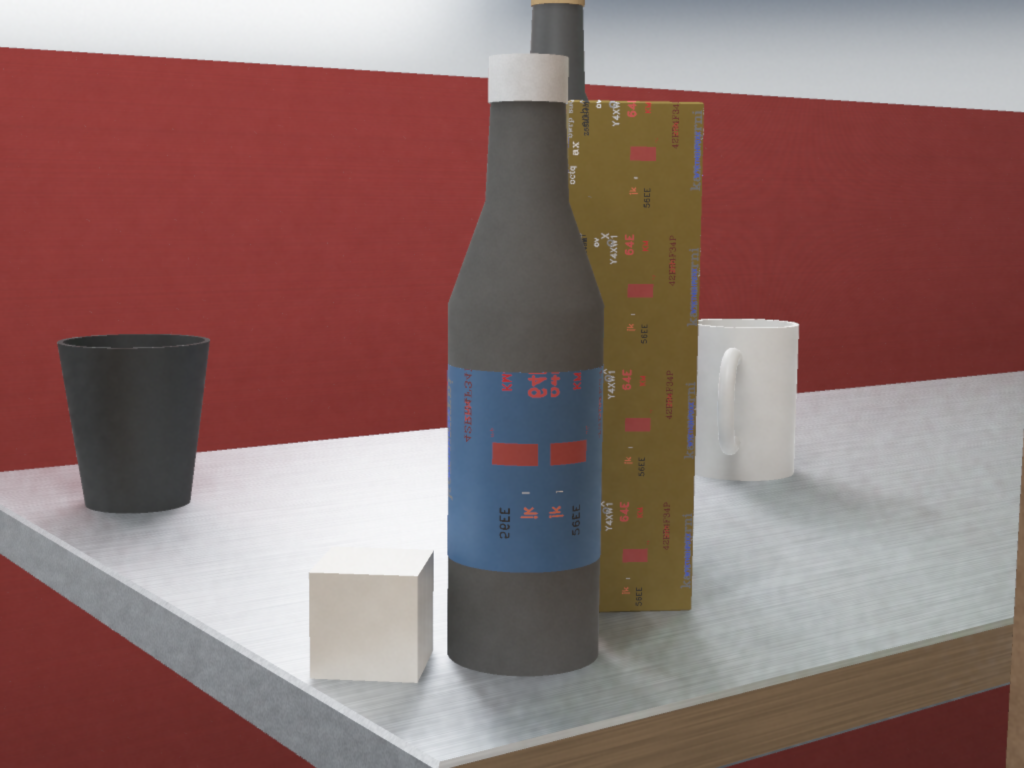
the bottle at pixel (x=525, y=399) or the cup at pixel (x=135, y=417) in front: The bottle.
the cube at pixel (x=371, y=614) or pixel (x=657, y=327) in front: The cube at pixel (x=371, y=614).
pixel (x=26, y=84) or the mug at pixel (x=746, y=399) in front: The mug at pixel (x=746, y=399).
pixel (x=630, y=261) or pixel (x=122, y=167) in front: Pixel (x=630, y=261).
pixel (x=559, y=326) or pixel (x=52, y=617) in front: Pixel (x=559, y=326).
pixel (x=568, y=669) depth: 22 inches.
